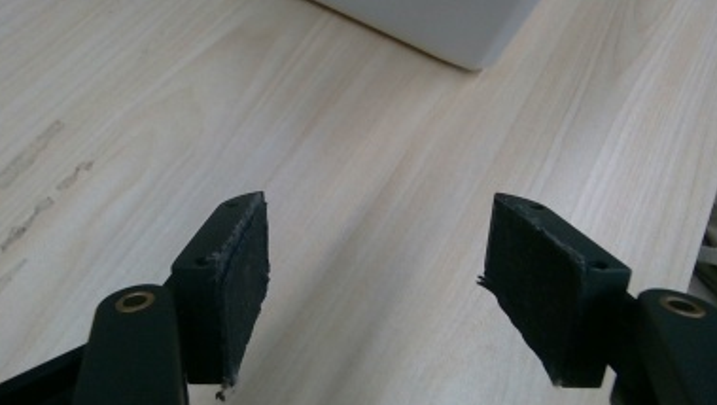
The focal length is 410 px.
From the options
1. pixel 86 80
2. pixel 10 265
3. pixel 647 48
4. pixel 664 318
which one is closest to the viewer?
pixel 664 318

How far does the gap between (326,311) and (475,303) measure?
66 mm

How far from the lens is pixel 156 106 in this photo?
0.196 m

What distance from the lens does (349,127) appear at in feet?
0.672

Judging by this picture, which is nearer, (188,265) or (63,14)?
(188,265)

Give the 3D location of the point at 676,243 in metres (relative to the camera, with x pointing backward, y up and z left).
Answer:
(-0.205, -0.020, -0.154)

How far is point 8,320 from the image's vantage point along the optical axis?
15.8 centimetres

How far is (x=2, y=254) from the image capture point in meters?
0.166

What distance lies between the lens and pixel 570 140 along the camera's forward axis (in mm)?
218

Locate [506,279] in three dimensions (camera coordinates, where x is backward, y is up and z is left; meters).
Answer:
(-0.095, -0.018, -0.034)

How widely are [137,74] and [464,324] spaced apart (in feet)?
0.650

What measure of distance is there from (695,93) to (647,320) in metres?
0.240

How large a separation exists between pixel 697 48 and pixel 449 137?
17.1 centimetres

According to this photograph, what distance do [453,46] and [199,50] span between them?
0.131m

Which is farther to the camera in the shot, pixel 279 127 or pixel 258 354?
pixel 279 127

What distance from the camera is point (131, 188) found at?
0.182 meters

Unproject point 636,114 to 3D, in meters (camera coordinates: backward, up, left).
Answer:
(-0.228, 0.048, -0.152)

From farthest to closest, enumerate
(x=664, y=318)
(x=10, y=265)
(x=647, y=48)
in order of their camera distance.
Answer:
(x=647, y=48) → (x=10, y=265) → (x=664, y=318)

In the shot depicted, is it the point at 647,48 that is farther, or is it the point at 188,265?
the point at 647,48

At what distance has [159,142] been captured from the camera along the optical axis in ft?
0.625

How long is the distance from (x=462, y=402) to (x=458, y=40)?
16.4cm

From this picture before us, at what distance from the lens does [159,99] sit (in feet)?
0.649

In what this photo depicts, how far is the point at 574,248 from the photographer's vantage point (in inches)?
3.01
